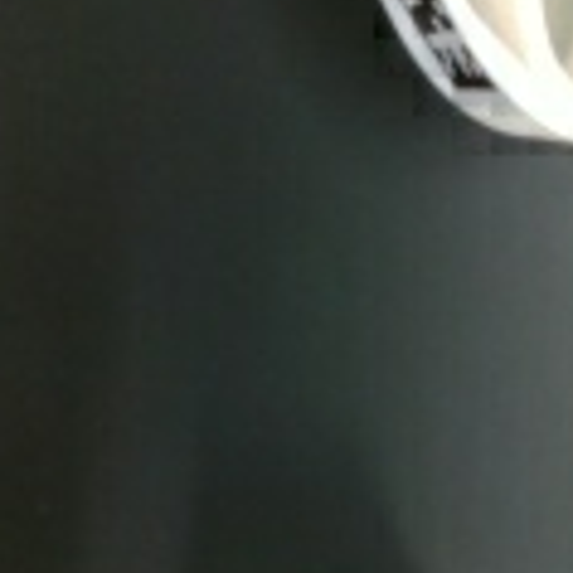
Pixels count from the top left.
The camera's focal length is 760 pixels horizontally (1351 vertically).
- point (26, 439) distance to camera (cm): 15
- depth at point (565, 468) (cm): 18
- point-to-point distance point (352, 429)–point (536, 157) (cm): 5
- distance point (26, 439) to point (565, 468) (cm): 12
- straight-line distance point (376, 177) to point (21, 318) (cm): 7
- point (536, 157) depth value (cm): 17
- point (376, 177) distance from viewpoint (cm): 16
